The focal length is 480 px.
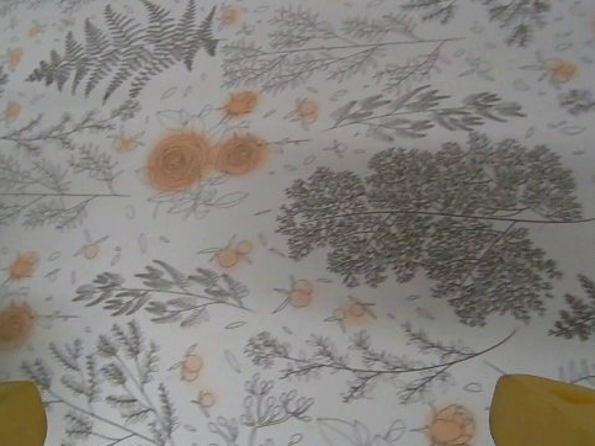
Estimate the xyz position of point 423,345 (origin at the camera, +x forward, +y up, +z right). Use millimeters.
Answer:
(239, -59, 61)

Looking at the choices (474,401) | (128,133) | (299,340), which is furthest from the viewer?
(128,133)

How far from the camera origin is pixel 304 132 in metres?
0.30

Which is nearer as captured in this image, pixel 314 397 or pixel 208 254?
pixel 314 397

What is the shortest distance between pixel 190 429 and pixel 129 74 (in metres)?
0.25

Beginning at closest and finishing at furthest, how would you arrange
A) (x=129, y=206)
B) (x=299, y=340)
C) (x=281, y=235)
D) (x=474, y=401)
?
(x=474, y=401), (x=299, y=340), (x=281, y=235), (x=129, y=206)

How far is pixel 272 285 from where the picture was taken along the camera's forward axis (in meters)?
0.26

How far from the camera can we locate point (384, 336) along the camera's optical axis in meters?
0.24

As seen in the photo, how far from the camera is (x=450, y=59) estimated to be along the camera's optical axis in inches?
11.88

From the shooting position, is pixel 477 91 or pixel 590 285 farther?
pixel 477 91

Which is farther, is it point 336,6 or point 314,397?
point 336,6

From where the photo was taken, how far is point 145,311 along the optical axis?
0.27 m

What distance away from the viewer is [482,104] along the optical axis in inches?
11.25

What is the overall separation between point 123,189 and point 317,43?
16.1cm

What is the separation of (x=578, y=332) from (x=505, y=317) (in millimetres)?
31

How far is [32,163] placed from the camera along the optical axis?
1.074 ft

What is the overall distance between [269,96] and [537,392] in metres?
0.26

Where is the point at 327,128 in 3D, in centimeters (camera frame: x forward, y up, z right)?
(29.7, 5.8, 1.8)

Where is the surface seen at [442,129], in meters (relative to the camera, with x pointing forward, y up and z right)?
(0.283, 0.054, 0.083)

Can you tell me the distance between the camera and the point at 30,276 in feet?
0.95

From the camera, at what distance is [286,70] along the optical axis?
1.051 ft

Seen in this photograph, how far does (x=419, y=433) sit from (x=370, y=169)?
0.14m

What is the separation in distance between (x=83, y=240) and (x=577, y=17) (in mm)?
332
